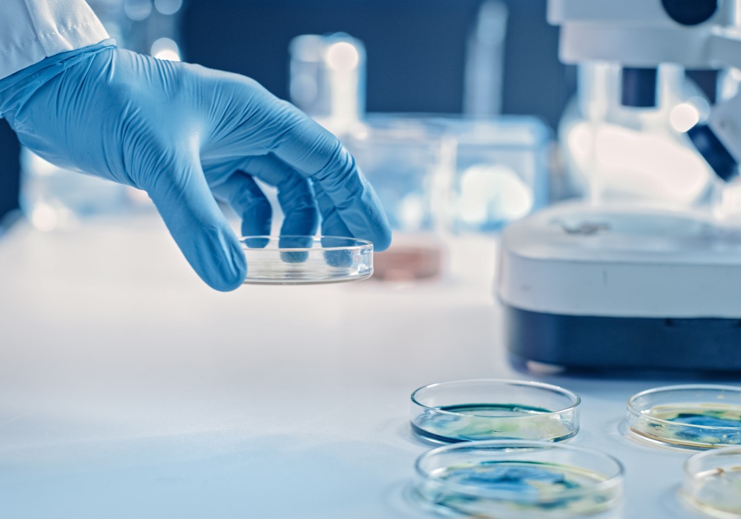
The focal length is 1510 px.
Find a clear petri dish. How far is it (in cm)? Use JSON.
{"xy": [518, 480], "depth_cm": 66.4}
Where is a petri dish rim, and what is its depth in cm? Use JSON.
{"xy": [519, 446], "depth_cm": 69.8}
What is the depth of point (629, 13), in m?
0.869
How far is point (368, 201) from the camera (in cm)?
81.8
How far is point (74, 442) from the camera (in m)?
0.737
